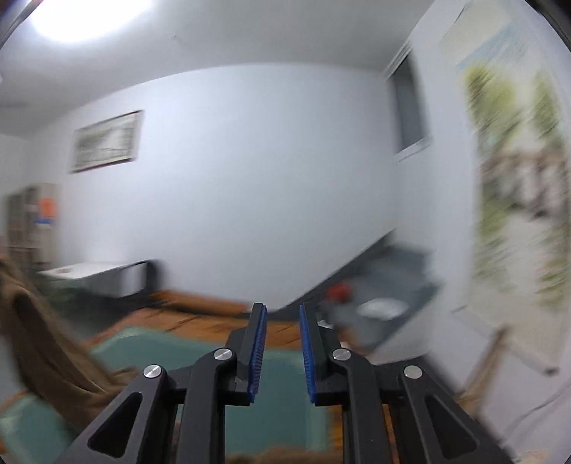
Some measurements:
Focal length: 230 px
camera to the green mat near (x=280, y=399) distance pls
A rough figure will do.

The camera sees the green mat near (x=280, y=399) at a depth of 47 centimeters.

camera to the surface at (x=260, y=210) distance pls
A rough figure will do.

The camera sees the surface at (x=260, y=210) at a depth of 226 centimeters.

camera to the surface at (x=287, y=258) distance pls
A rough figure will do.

The camera sees the surface at (x=287, y=258) at a depth of 229 centimeters.

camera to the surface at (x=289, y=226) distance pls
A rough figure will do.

The camera sees the surface at (x=289, y=226) at a depth of 228 centimeters.

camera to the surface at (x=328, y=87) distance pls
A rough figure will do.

The camera sees the surface at (x=328, y=87) at a depth of 224 centimeters.

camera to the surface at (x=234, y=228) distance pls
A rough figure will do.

The camera sees the surface at (x=234, y=228) at a depth of 226 centimeters.

